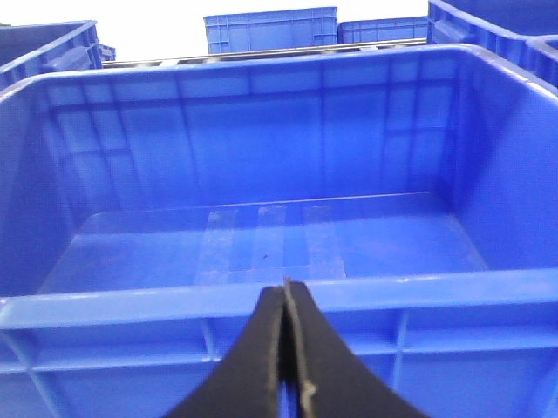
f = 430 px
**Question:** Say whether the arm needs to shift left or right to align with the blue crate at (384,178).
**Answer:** Right for the blue crate at (384,178).

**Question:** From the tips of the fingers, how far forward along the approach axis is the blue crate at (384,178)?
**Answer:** Close to 329 mm.

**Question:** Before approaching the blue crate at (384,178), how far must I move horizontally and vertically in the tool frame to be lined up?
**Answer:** The gripper should go 112 mm right and 67 mm down.

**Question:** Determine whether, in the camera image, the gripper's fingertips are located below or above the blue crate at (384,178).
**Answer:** The gripper's fingertips appear below the blue crate at (384,178) in the camera image.

